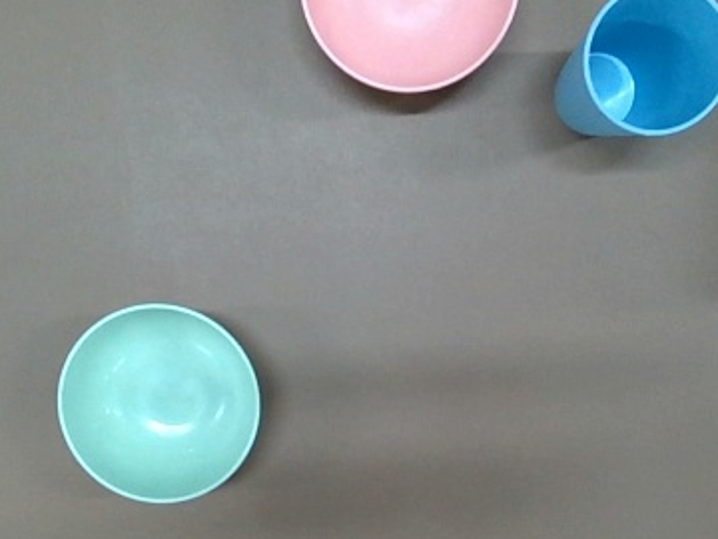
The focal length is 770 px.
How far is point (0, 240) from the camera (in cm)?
55.6
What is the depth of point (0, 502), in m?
0.585
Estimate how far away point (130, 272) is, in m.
0.558
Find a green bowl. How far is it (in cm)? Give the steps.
Position in the image: (156, 388)
Edge pixels: (58, 403), (258, 403)
Size in pixels = 258 - 58 = 200 px
Actual size ≈ 13.8 cm
Distance = focal length * actual size / size in pixels = 770 * 13.8 / 200 = 53.1 cm
